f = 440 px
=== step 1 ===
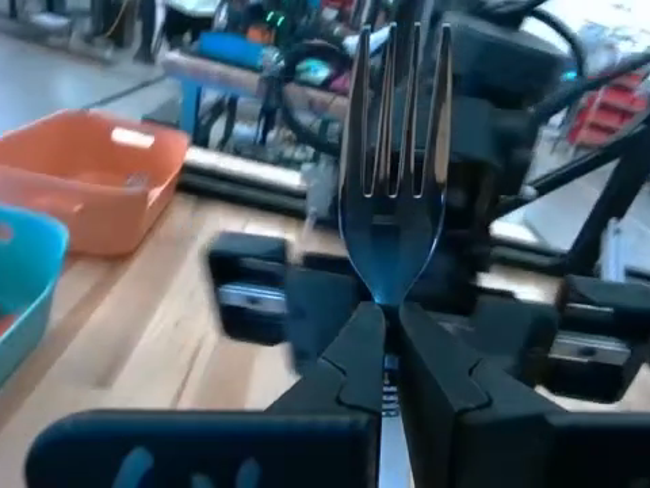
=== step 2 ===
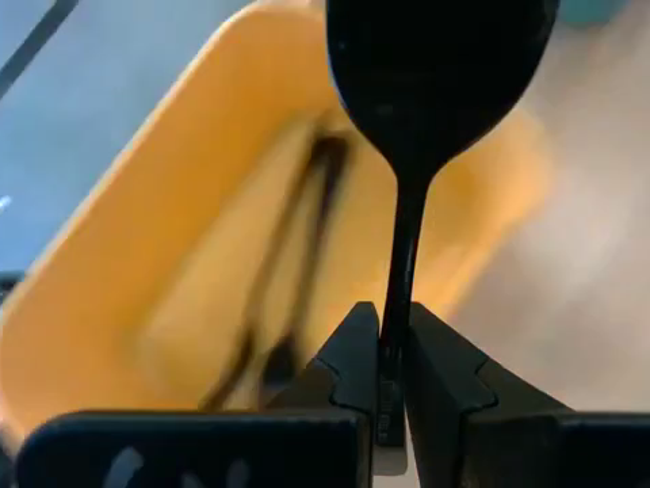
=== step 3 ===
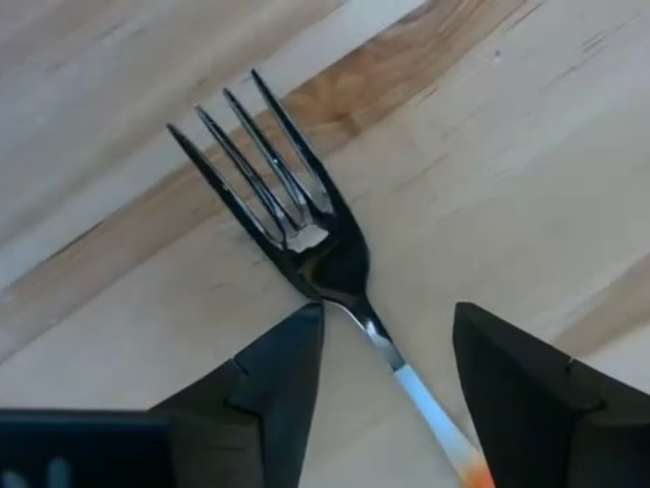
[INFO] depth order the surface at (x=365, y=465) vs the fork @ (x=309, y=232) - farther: the surface at (x=365, y=465)
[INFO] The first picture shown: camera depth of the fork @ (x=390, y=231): 12.3 centimetres
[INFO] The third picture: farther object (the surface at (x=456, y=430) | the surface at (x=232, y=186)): the surface at (x=456, y=430)
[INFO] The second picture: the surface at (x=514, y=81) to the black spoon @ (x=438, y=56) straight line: 1.3 centimetres
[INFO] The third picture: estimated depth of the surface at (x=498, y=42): 8.9 centimetres
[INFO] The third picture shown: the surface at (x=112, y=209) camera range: 8.6 centimetres
